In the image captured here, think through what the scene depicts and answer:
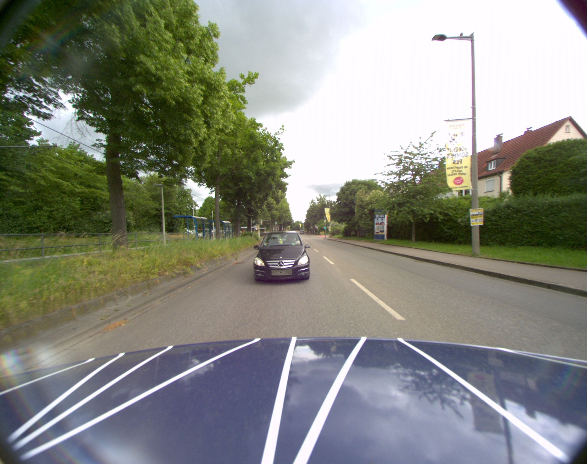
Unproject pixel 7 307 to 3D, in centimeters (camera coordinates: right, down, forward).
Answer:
(-441, 112, 316)

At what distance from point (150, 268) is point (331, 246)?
1856 cm

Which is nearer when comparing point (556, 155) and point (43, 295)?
point (43, 295)

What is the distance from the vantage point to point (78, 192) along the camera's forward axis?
62.1ft

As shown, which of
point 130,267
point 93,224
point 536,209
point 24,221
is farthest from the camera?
point 93,224

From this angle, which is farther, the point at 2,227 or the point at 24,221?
the point at 24,221

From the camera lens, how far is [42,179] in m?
17.0

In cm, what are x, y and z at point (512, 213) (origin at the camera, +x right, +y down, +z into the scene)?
(1244, -116, 1177)

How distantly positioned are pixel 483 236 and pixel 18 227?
114ft

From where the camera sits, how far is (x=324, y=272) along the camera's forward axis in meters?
8.36

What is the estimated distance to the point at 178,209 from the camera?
35.9 metres

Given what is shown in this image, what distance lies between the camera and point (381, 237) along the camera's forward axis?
920 inches

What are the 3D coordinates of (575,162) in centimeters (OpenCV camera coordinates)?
(1412, -360, 1036)

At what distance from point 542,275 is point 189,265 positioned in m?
11.9

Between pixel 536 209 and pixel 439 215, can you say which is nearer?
pixel 536 209

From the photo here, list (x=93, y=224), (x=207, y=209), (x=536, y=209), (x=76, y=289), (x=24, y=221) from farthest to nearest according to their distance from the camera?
1. (x=207, y=209)
2. (x=93, y=224)
3. (x=24, y=221)
4. (x=536, y=209)
5. (x=76, y=289)

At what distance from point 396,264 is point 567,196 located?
965 cm

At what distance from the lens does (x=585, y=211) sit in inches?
354

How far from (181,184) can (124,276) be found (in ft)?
20.7

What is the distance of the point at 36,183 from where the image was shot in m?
17.4

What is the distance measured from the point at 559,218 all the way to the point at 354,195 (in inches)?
934

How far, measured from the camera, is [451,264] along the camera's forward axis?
9.42 m

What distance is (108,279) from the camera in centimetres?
482
